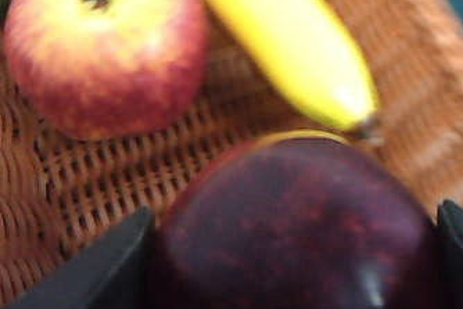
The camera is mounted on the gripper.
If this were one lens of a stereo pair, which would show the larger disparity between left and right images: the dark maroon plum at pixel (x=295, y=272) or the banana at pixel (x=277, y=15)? The dark maroon plum
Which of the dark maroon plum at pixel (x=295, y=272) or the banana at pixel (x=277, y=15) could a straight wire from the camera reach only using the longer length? The banana
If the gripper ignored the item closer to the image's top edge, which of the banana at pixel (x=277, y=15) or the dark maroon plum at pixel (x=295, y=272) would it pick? The dark maroon plum
